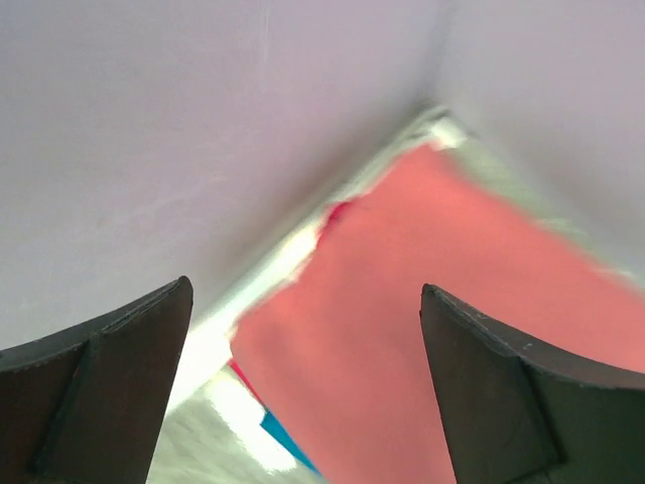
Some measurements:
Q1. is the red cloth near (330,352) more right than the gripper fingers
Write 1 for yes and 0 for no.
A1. 1

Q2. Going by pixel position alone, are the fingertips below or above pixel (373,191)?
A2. below

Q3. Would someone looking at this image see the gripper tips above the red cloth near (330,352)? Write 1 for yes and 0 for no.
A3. 1

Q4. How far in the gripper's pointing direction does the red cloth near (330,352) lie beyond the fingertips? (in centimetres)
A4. 3.9

